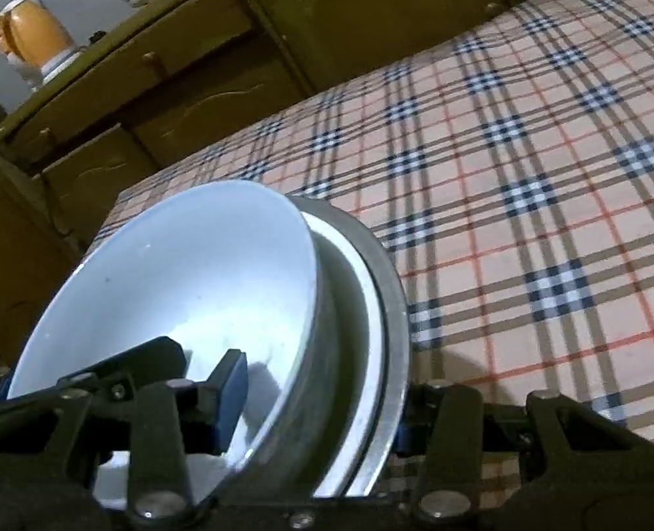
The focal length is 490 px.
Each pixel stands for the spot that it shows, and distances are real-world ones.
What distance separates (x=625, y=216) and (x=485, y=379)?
0.480ft

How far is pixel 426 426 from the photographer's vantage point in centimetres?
9.5

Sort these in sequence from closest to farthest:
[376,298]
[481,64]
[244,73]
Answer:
[376,298] → [481,64] → [244,73]

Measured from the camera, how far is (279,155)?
57.8cm

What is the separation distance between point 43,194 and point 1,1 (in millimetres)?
740

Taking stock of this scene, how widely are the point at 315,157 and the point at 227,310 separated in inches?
15.35

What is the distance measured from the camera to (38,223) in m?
1.070

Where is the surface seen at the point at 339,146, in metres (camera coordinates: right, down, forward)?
(0.014, -0.131, 0.529)

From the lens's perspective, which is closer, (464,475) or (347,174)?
(464,475)

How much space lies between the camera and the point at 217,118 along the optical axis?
0.862 meters

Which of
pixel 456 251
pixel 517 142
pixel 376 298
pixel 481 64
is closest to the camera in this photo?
pixel 376 298

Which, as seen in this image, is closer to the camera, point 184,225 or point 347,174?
point 184,225

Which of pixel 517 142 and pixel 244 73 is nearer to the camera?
pixel 517 142

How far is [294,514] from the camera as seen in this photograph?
0.057 m

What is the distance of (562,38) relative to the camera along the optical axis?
0.463 metres

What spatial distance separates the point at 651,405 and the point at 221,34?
76.5 cm

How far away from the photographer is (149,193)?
712 millimetres

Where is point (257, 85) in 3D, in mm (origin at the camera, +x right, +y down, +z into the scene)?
(-119, -314, 807)

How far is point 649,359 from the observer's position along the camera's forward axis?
0.699 ft

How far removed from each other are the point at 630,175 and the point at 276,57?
628mm

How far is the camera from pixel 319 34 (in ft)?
2.361

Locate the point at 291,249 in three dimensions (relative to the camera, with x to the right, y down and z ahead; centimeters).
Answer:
(-1.0, -0.5, 14.3)

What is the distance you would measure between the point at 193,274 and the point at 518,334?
0.626 ft
